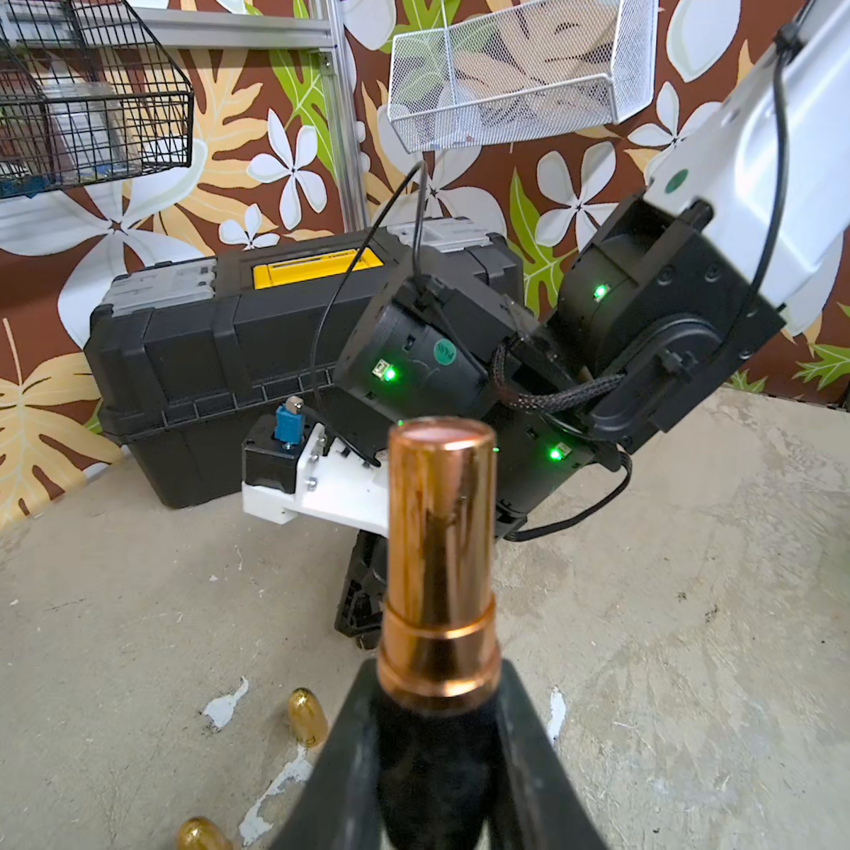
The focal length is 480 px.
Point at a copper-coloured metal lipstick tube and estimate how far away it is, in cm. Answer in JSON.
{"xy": [438, 665], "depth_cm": 6.9}
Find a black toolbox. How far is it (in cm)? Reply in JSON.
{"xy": [197, 346], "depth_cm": 40.1}
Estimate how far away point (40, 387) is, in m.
0.505
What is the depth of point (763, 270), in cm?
16.9
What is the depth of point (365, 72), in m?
0.713
